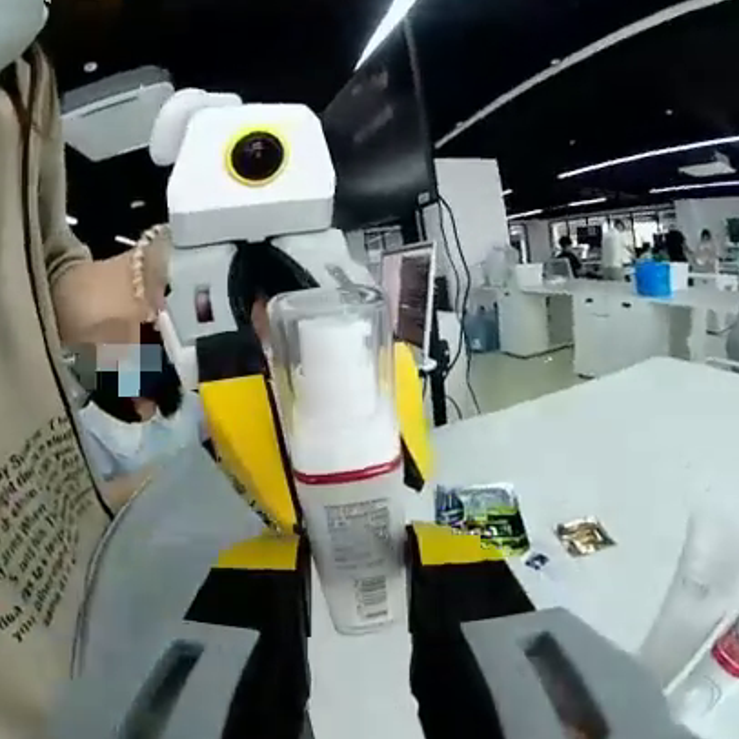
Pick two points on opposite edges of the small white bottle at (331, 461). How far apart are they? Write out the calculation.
Real size ≈ 2.6 cm
Edge pixels: (291, 465), (402, 455)
Size in pixels = √((402 - 291)² + (465 - 455)²) = 111 px
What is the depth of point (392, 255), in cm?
90.4
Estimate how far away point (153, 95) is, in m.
1.757
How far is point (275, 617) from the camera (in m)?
0.065
